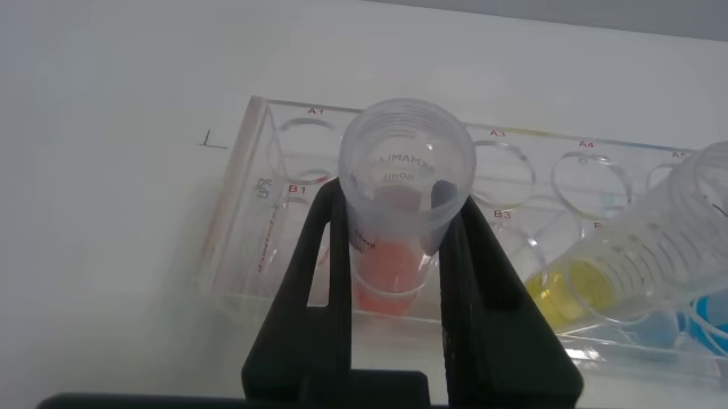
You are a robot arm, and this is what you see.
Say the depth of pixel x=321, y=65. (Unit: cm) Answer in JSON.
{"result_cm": 25.8}
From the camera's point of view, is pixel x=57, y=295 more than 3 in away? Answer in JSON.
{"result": true}
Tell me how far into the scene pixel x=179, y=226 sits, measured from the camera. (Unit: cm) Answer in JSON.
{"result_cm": 19.9}
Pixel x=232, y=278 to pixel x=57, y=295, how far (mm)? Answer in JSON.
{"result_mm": 85}
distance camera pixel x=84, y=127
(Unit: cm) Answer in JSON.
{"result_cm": 22.7}
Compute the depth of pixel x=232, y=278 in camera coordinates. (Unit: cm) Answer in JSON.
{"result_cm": 18.7}
